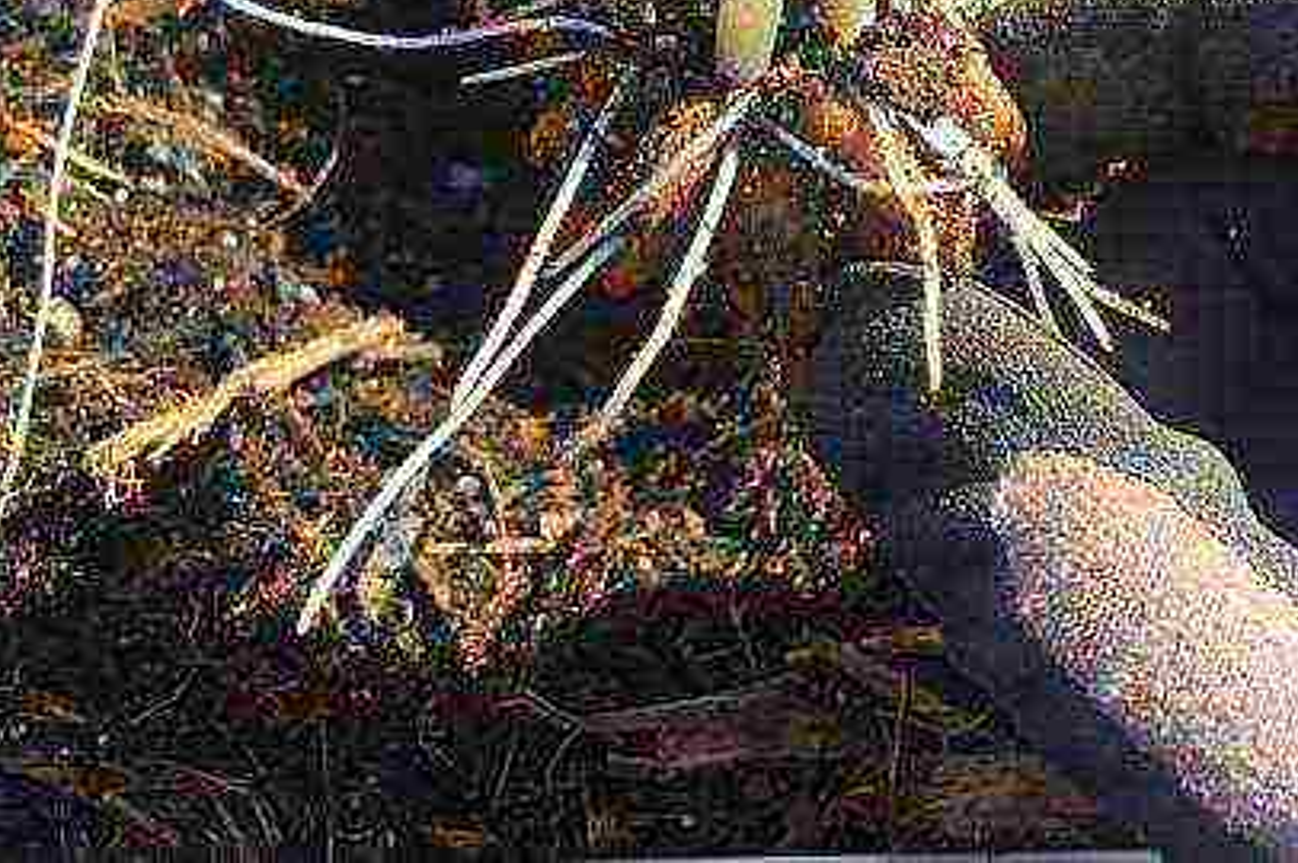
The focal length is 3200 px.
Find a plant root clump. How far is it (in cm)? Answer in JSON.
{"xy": [784, 103], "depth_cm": 31.7}
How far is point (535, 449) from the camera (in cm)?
36.9
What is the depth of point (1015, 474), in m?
0.292
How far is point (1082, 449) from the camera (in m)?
0.294
